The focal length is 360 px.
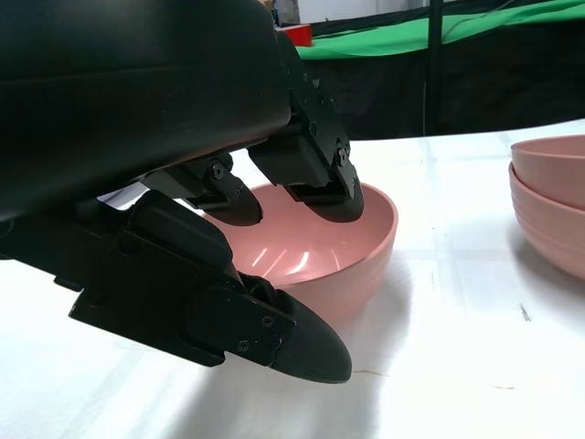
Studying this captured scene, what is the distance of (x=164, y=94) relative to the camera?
62 mm

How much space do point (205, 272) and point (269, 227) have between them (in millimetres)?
181

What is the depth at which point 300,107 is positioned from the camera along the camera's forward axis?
0.102m

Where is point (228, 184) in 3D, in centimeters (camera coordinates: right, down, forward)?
(-2.9, -1.5, 15.3)

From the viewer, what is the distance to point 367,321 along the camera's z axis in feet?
0.679

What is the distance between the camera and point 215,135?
73 mm

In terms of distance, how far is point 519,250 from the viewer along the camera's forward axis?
24.5 centimetres

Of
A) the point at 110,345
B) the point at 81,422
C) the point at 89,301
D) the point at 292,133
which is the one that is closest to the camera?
the point at 89,301

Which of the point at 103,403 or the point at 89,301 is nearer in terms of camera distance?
the point at 89,301

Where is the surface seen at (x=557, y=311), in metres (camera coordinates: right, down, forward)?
(0.140, 0.049, 0.193)

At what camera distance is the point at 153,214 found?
80 mm

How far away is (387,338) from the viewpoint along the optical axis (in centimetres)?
19.4

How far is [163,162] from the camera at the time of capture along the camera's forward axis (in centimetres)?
6.8

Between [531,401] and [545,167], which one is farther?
[545,167]

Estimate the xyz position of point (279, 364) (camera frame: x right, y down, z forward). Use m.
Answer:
(-0.005, 0.038, 0.094)

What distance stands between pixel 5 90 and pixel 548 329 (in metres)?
0.227

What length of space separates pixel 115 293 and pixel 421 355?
154mm

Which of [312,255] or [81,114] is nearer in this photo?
[81,114]

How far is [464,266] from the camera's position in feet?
0.780

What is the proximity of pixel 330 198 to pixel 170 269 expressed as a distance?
0.077 metres

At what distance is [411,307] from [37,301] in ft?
0.877

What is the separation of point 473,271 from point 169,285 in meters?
0.208

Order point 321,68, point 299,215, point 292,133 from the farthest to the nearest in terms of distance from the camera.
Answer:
point 321,68
point 299,215
point 292,133
